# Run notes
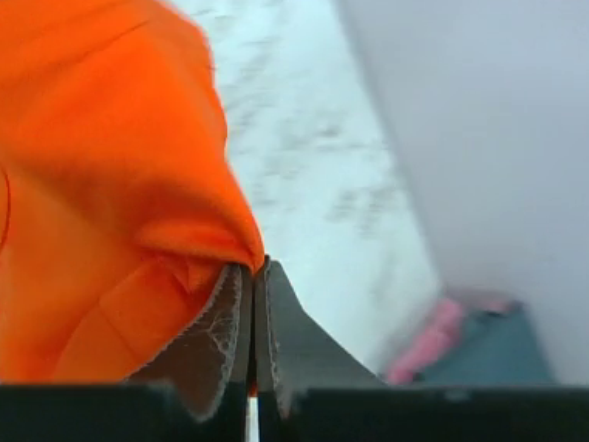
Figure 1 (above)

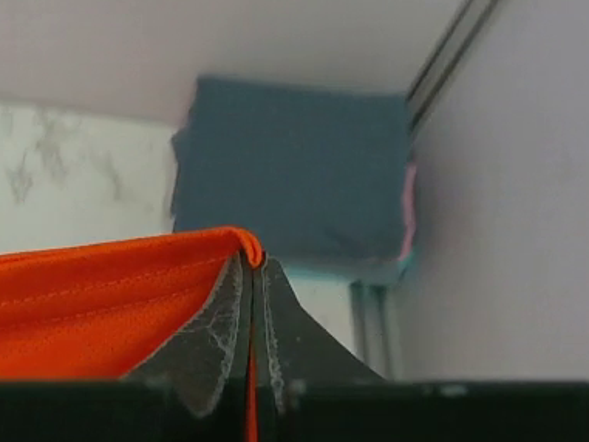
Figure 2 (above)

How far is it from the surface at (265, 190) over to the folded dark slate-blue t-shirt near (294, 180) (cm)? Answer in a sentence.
From the surface at (265, 190) to the folded dark slate-blue t-shirt near (294, 180) it is 3 centimeters.

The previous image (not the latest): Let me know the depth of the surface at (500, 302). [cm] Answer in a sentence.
Looking through the camera, the surface at (500, 302) is about 72 centimeters away.

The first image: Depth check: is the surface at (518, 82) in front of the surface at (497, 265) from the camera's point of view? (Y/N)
Y

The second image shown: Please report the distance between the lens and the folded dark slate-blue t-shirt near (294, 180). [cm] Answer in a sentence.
From where the picture was taken, the folded dark slate-blue t-shirt near (294, 180) is about 59 centimeters away.

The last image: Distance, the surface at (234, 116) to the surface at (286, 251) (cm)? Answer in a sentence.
Measured in 3D, the distance from the surface at (234, 116) to the surface at (286, 251) is 16 centimeters.

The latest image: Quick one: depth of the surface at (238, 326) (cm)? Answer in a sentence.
The camera is separated from the surface at (238, 326) by 10 centimeters.

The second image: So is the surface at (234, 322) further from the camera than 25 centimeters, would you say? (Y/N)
N

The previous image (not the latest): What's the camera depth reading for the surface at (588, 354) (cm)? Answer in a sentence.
From the lens, the surface at (588, 354) is about 68 centimeters away.

